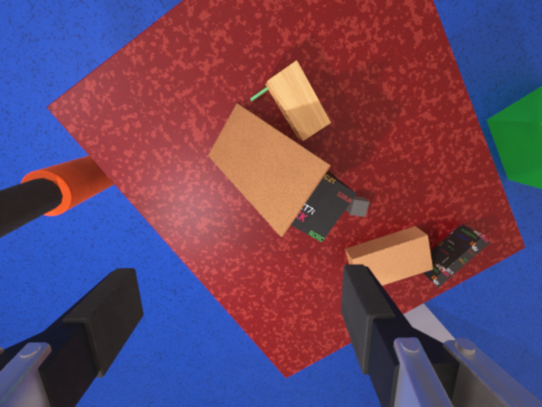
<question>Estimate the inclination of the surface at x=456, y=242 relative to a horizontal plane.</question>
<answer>90 deg.</answer>
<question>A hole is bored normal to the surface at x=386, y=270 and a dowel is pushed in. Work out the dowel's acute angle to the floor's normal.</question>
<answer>0 deg.</answer>
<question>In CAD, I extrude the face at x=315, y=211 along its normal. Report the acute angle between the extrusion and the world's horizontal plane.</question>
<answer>90 deg.</answer>
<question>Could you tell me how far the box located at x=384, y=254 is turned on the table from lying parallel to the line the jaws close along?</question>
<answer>17 deg.</answer>
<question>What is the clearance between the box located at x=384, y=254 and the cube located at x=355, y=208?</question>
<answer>7.6 centimeters.</answer>
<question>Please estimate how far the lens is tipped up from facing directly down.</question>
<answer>19 deg.</answer>
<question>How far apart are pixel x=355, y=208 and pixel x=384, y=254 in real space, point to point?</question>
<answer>12.1 centimeters.</answer>
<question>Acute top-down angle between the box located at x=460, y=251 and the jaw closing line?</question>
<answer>48 deg.</answer>
